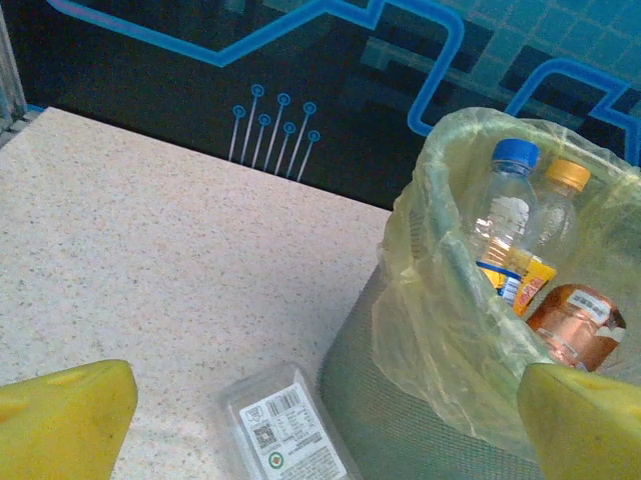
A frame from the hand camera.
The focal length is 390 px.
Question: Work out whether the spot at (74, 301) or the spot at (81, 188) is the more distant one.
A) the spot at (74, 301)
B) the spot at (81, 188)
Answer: B) the spot at (81, 188)

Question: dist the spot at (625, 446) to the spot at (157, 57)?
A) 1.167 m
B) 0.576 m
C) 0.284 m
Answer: B) 0.576 m

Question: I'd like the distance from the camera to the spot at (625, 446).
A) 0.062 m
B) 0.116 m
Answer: A) 0.062 m

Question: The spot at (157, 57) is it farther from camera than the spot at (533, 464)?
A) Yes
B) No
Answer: A) Yes

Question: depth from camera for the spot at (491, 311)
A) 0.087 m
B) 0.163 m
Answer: B) 0.163 m

